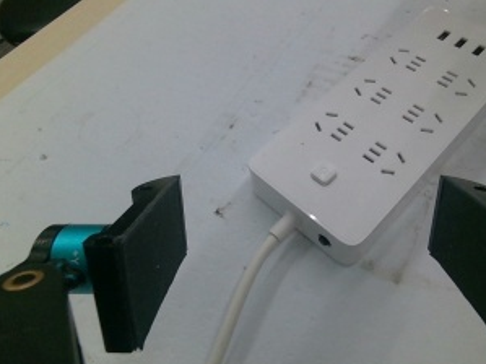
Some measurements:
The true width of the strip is 8.8 cm.
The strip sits 22.9 cm from the camera.
